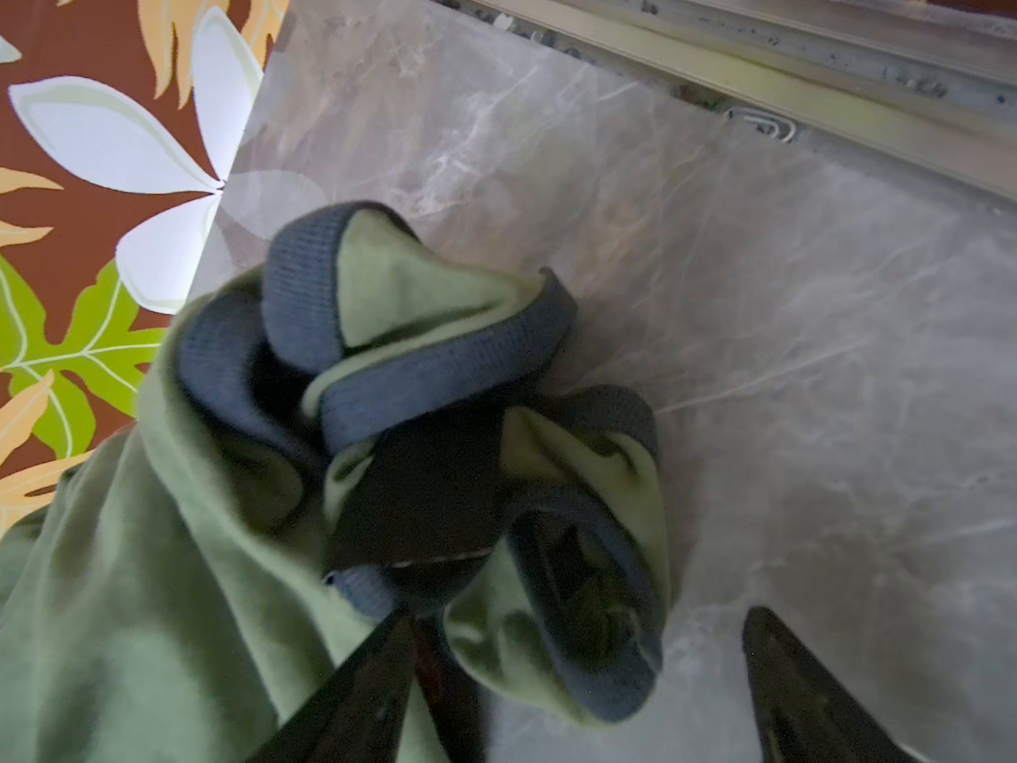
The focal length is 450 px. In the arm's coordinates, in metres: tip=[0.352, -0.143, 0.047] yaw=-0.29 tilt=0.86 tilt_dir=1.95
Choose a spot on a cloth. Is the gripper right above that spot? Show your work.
Cloth: pixel (108, 569)
Spot straight below the gripper: (648, 592)
Error right in the image ≈ -0.107 m
Error up in the image ≈ 0.008 m
Image right, in the arm's axes = (cos(yaw), sin(yaw)) = (cos(-0.29), sin(-0.29)) = (0.958, -0.286)
Image up, in the arm's axes = (-sin(yaw), cos(yaw)) = (0.286, 0.958)
Move = error right × image right + error up × image up = -0.107 × (0.958, -0.286) + 0.008 × (0.286, 0.958) = (-0.100, 0.038) m
New position = tip + move = (0.352, -0.143) + (-0.100, 0.038) = (0.252, -0.105) m
Length of the move = √((-0.100)² + 0.038²) = 0.107 m
Lined up (within 0.02 m)? 0.107 ≥ 0.02, so no
